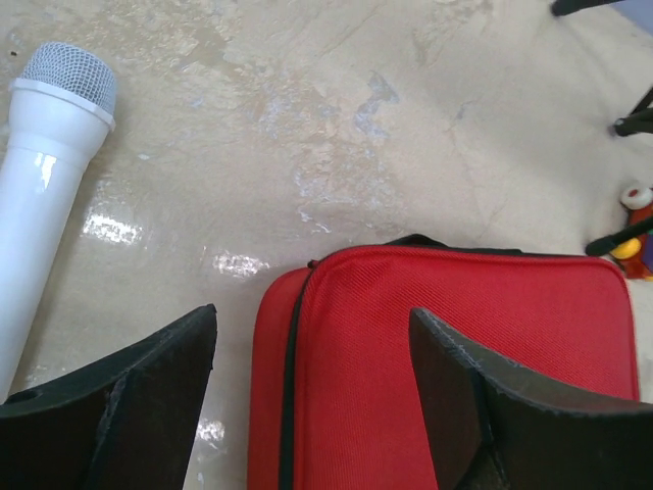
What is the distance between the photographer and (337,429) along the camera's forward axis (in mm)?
185

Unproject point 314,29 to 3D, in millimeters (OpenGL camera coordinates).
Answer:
(-15, 175, -315)

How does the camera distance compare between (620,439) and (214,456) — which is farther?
(214,456)

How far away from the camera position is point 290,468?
0.182m

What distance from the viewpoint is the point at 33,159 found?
0.664 feet

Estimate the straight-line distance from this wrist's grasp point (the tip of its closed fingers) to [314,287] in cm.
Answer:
4.2

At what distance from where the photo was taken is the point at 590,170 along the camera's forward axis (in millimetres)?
425

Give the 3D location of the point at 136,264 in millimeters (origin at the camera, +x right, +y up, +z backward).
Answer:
(-123, -10, -247)

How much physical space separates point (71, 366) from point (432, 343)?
217mm

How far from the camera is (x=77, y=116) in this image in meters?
0.206

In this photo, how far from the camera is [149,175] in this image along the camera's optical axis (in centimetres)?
25.6

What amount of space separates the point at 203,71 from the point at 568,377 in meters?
0.312

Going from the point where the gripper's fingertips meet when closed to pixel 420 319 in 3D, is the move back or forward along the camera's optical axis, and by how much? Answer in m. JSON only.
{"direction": "back", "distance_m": 0.019}

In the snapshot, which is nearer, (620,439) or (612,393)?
(620,439)

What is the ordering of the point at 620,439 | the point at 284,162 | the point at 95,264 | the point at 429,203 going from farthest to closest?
the point at 429,203
the point at 284,162
the point at 95,264
the point at 620,439

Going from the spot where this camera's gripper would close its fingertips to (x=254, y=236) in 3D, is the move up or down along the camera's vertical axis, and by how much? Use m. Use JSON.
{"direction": "up", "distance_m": 0.033}

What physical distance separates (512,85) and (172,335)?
0.407 m

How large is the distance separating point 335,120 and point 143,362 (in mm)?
259

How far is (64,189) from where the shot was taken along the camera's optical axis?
8.42 inches

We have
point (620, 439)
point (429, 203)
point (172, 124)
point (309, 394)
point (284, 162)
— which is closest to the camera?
point (620, 439)

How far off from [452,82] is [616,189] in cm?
23.6

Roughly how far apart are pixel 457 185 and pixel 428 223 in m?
0.049

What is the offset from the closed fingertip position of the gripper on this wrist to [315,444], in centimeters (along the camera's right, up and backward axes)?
(0.0, -6.6, -3.3)

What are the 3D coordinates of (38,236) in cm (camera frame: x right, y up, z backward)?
(-15.4, 0.6, -20.5)

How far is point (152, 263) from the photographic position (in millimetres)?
251

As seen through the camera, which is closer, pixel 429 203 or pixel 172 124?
pixel 172 124

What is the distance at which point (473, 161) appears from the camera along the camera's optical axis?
0.363m
